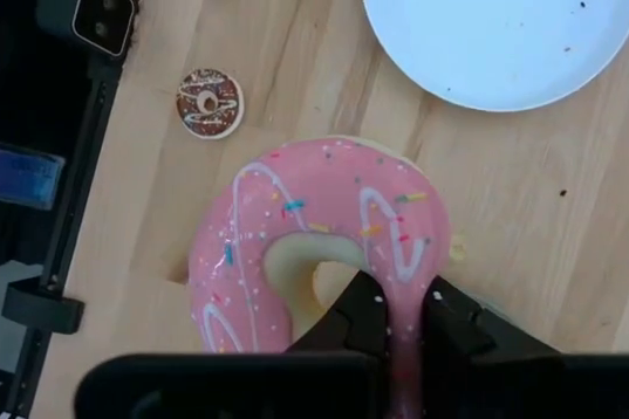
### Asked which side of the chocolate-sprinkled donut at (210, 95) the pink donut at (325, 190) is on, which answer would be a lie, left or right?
left

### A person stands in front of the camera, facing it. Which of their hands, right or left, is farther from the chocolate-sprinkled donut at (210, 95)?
left

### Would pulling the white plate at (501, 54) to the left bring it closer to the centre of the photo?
yes

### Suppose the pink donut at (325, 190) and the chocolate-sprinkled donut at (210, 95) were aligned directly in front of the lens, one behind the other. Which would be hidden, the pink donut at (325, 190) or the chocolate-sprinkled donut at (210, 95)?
the chocolate-sprinkled donut

